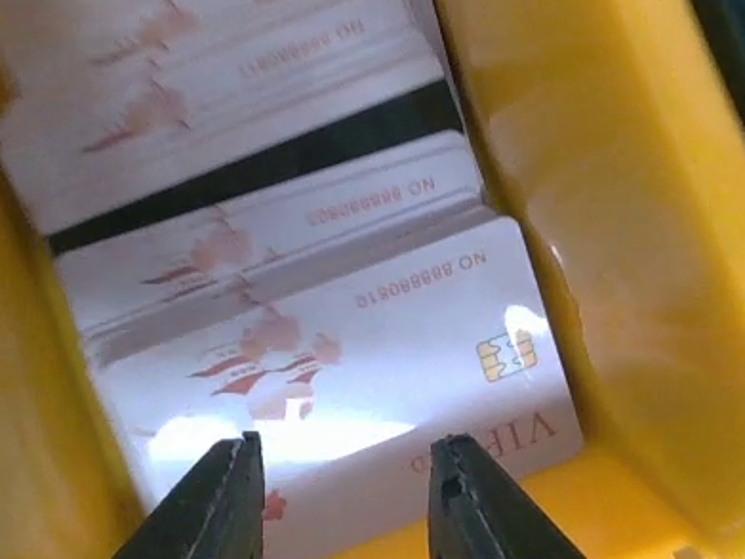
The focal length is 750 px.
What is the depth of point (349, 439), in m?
0.144
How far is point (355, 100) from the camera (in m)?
0.147
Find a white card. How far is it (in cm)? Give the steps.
Location: (340, 371)
Endpoints: (301, 292), (391, 528)
Size in pixels = sqrt((391 - 301)^2 + (528 - 292)^2) = 253 px
Actual size ≈ 4.8 cm
Distance = focal length * actual size / size in pixels = 750 * 4.8 / 253 = 14.2 cm
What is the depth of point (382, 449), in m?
0.144
